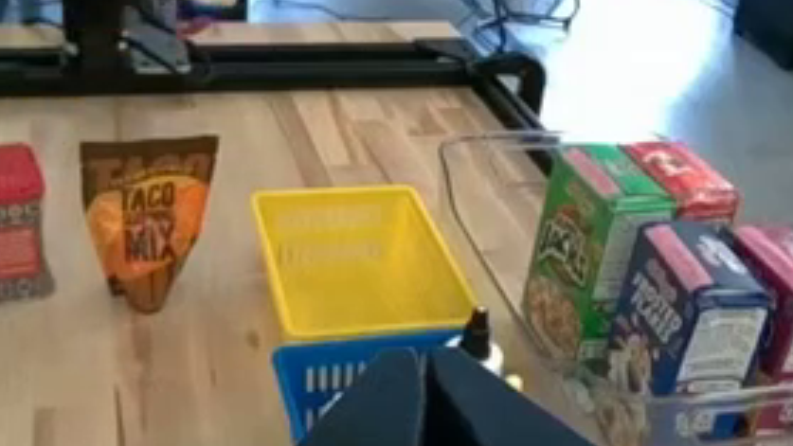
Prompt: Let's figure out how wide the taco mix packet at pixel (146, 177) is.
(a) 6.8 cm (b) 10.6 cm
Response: a

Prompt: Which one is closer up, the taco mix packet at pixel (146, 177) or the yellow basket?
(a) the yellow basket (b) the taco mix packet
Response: b

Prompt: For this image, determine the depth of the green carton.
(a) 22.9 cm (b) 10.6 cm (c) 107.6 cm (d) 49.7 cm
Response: d

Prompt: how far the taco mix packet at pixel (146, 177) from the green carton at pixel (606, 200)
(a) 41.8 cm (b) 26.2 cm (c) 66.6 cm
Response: b

